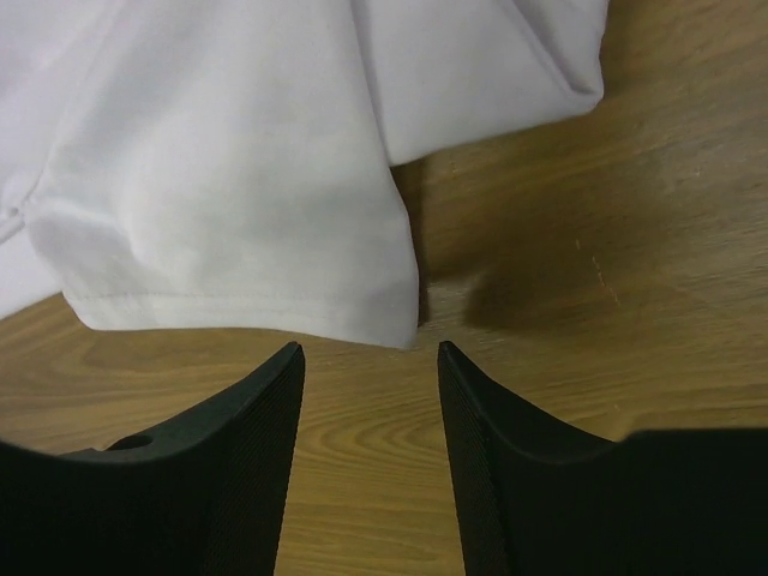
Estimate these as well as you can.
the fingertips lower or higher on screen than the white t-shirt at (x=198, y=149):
lower
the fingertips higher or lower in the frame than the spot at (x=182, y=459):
higher
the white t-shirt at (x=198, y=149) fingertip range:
4 inches
